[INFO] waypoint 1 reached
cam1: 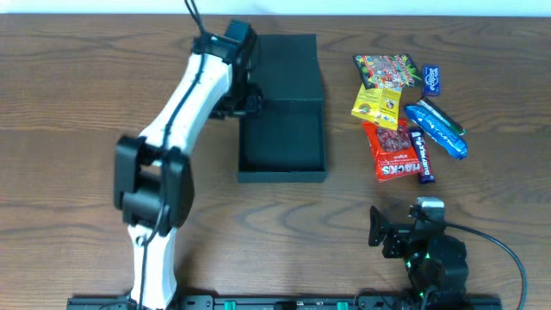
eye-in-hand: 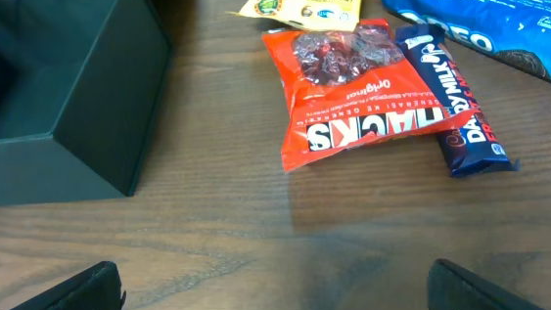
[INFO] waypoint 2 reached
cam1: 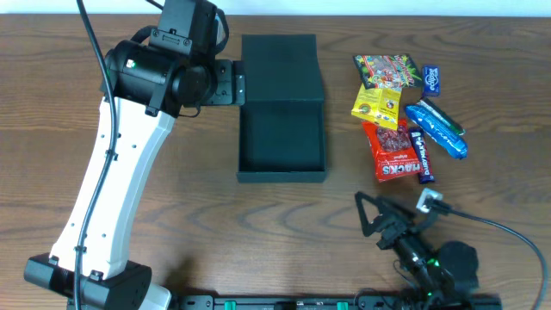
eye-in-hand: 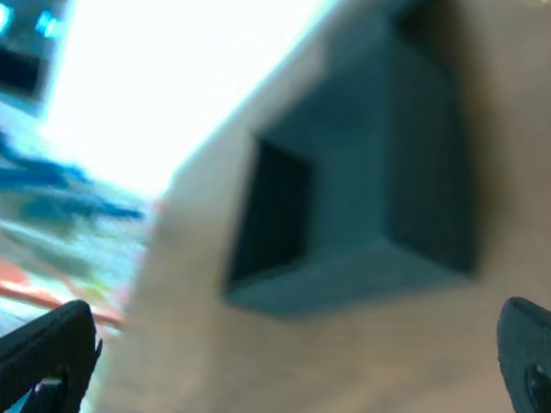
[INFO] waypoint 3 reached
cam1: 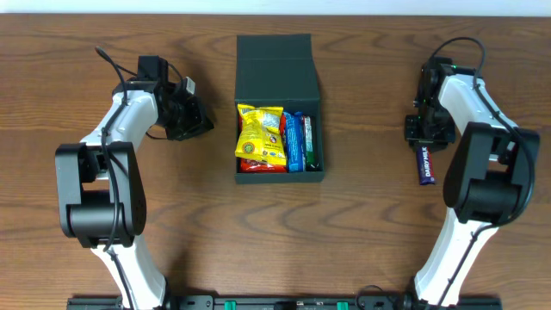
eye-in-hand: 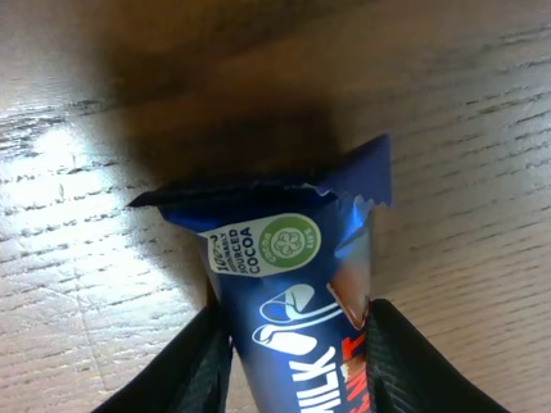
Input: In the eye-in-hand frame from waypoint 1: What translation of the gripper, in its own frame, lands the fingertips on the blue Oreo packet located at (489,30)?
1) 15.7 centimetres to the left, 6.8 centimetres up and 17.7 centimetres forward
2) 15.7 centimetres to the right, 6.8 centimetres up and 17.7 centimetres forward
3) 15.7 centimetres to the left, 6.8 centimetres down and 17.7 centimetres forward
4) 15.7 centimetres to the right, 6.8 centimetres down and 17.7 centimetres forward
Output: 2) 15.7 centimetres to the right, 6.8 centimetres up and 17.7 centimetres forward
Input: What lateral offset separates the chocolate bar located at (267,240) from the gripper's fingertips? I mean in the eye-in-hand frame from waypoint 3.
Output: 0.3 centimetres to the left
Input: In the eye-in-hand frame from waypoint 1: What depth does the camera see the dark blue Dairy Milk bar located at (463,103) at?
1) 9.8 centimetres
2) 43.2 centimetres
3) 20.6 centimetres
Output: 3) 20.6 centimetres
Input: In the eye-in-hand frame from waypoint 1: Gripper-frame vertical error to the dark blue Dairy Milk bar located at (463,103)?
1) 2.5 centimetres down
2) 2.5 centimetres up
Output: 2) 2.5 centimetres up
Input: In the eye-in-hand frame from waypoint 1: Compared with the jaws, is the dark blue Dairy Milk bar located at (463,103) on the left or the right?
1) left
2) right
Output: 2) right
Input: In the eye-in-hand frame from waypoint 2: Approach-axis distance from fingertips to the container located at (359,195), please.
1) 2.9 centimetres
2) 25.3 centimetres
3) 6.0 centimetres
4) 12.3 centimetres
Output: 2) 25.3 centimetres
